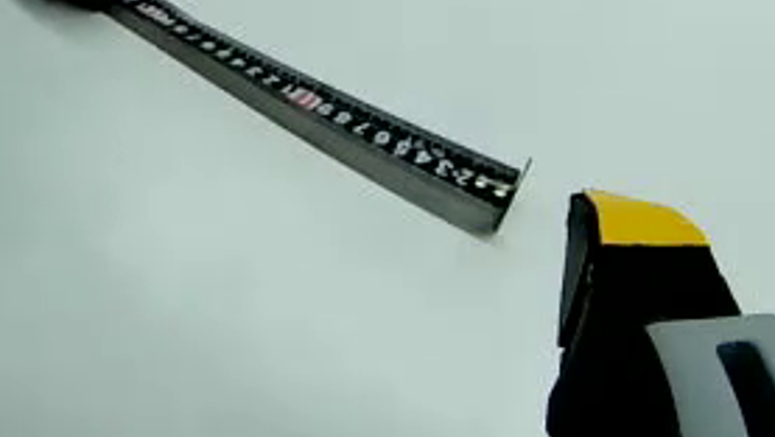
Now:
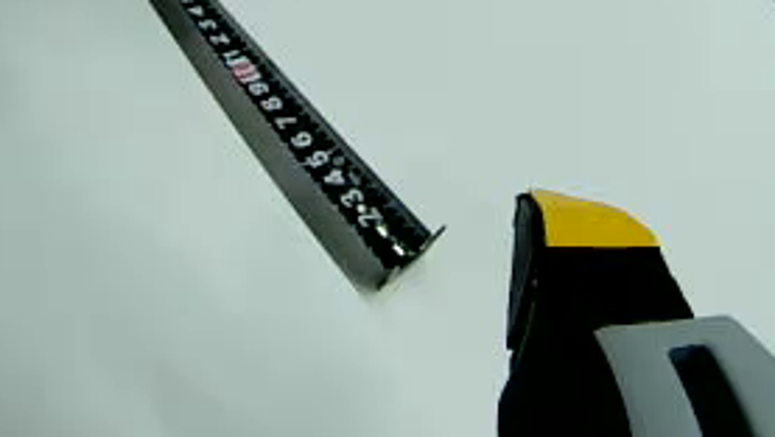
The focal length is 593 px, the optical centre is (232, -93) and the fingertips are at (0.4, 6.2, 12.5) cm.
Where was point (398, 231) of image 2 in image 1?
[494, 178]
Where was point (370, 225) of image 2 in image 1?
[468, 183]
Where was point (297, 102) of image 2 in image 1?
[363, 109]
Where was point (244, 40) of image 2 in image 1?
[293, 74]
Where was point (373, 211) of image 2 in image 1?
[465, 172]
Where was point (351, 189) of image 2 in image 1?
[439, 161]
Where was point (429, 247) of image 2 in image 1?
[521, 182]
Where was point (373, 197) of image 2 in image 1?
[461, 161]
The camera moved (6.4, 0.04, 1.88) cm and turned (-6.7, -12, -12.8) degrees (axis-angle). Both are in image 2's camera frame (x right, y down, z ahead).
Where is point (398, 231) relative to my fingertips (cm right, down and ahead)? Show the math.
Match in image 1: (494, 178)
Lens distortion: large, but it mostly cancels out here
With the camera's turn undone = (494, 178) rotated by (6.7, 12, 12.8) degrees = (573, 190)
Disparity in x = 573 - 398 = 175 px
Pixels from centre = 573 - 232 = 341 px
Depth = (focal length * move right - pixels from centre * move ahead) / disparity = (593 * 6.4 - 341 * 1.88) / 175 = (3795.2 - 641.08) / 175 = 3154.12 / 175 = 18.0 cm
Right of the camera ~ 5.9 cm
Down from the camera ~ 11.3 cm
From the fingertips = (right, down, depth) - fingertips = (5.9, 11.3, 18.0) - (0.4, 6.2, 12.5) = (5.5, 5.1, 5.5) cm
Is that point where the fingertips would close? no
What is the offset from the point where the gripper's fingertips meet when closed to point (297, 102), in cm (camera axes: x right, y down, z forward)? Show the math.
Match in image 1: (363, 109)
Lens distortion: small
With the camera's turn undone = (363, 109) rotated by (6.7, 12, 12.8) degrees = (450, 83)
Disparity in x = 450 - 297 = 153 px
Pixels from centre = 450 - 232 = 218 px
Depth = (focal length * move right - pixels from centre * move ahead) / disparity = (593 * 6.4 - 218 * 1.88) / 153 = (3795.2 - 409.84) / 153 = 3385.36 / 153 = 22.1 cm
Right of the camera ~ 2.6 cm
Down from the camera ~ 7.6 cm
From the fingertips = (right, down, depth) - fingertips = (2.6, 7.6, 22.1) - (0.4, 6.2, 12.5) = (2.2, 1.4, 9.6) cm
Is that point where the fingertips would close? no
